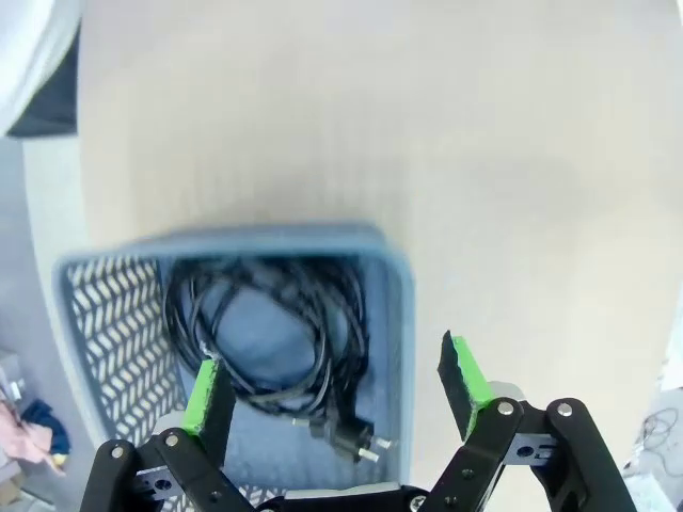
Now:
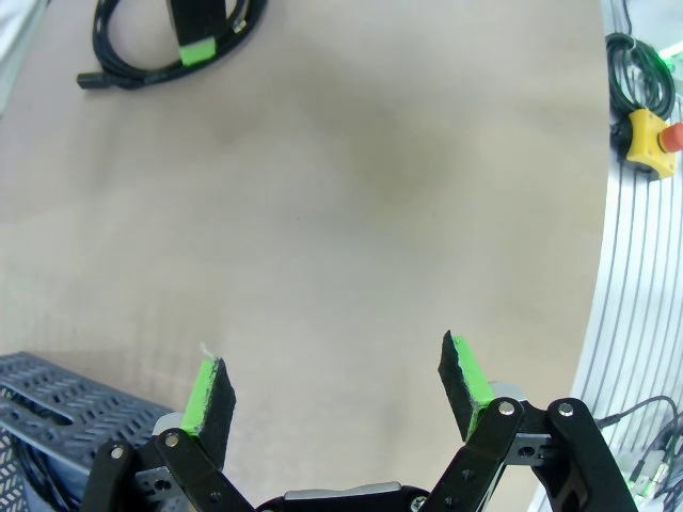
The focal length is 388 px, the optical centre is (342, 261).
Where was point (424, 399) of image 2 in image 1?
[589, 157]
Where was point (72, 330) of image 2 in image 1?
[233, 179]
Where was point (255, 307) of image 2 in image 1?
[430, 95]
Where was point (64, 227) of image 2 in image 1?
[201, 82]
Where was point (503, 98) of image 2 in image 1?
out of view
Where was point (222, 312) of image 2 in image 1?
[400, 106]
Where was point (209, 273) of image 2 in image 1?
[378, 74]
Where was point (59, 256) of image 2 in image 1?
[201, 112]
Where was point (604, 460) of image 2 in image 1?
on the gripper
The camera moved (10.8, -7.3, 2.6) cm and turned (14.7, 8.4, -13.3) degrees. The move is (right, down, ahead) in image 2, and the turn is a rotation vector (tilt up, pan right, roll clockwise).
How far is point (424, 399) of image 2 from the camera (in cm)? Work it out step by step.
Match in image 1: (589, 157)
Lens distortion: too large to triangulate
Depth ≈ 27.9 cm
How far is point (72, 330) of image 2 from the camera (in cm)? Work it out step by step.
Match in image 1: (233, 179)
Lens distortion: too large to triangulate
Depth ≈ 27.1 cm
